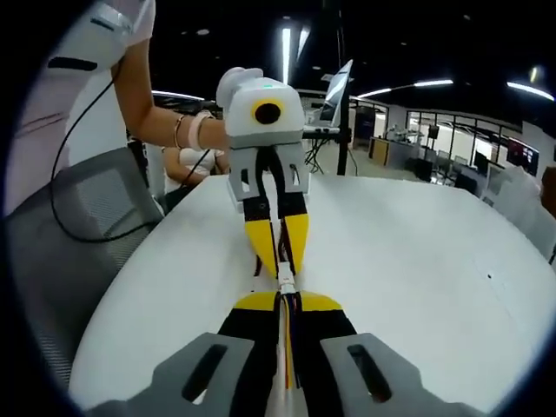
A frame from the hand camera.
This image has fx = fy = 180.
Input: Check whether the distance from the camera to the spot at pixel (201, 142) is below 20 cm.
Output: no
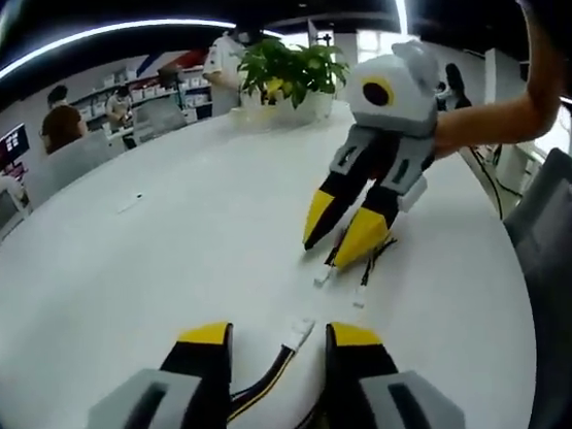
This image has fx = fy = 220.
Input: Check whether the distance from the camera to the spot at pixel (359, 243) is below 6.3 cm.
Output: no
